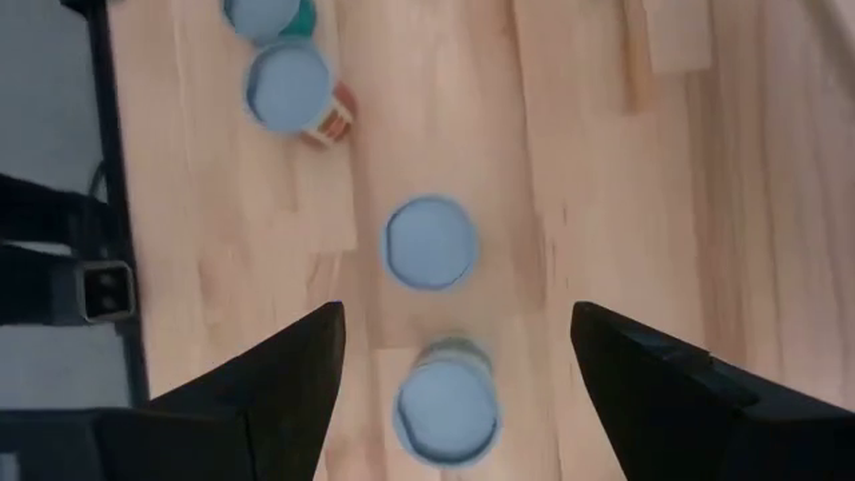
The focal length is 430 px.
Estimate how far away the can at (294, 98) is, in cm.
29.2
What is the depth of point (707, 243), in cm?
31.3
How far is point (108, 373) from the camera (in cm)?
37.1
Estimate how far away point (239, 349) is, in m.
0.357
